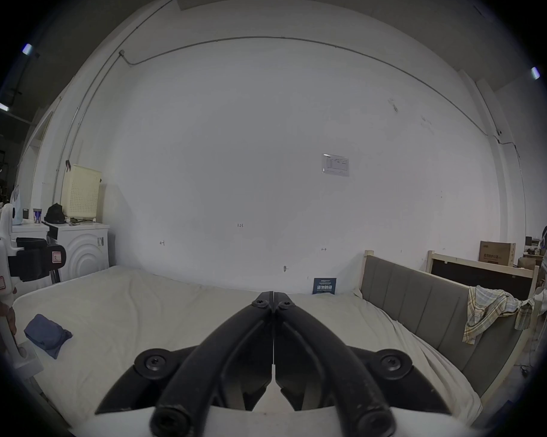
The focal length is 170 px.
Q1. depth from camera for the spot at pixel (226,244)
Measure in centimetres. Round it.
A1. Approximately 117 centimetres

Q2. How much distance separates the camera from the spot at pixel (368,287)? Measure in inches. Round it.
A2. Approximately 38 inches

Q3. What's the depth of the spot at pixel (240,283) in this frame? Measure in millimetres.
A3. Approximately 1165 millimetres

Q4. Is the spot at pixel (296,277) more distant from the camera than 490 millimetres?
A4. Yes

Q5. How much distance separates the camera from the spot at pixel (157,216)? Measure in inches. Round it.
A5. Approximately 46 inches

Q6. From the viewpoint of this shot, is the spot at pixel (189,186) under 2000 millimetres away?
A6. Yes

